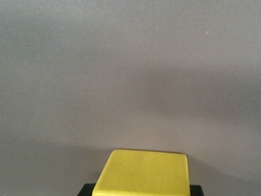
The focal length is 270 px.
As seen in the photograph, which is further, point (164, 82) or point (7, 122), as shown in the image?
point (7, 122)

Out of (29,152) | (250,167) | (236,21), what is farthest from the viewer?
(29,152)

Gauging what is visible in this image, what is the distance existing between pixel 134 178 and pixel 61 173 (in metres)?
0.069

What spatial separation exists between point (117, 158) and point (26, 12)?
10.3 cm

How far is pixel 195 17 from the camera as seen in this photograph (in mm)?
153

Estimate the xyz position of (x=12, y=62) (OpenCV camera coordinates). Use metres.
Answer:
(-0.073, -0.022, 0.176)

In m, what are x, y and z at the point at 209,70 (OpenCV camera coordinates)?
(0.048, -0.017, 0.159)

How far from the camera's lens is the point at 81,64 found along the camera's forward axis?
0.170m

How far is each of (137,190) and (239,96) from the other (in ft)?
0.275

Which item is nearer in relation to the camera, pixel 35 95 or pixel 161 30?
pixel 161 30

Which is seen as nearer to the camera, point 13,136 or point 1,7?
point 1,7

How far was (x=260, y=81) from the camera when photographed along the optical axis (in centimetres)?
15.6

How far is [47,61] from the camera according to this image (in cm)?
17.3

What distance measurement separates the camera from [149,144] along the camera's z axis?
0.581 feet

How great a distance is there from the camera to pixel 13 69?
0.582ft

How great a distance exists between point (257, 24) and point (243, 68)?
2.6cm

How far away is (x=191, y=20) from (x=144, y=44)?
3.1 centimetres

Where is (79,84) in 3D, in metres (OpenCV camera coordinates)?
(-0.032, -0.008, 0.174)

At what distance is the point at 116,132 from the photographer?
0.178 metres

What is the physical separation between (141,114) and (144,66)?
3.1cm

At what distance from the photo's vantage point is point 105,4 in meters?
0.159

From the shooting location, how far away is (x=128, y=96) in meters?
0.171

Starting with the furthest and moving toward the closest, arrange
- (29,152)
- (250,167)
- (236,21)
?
(29,152) > (250,167) > (236,21)
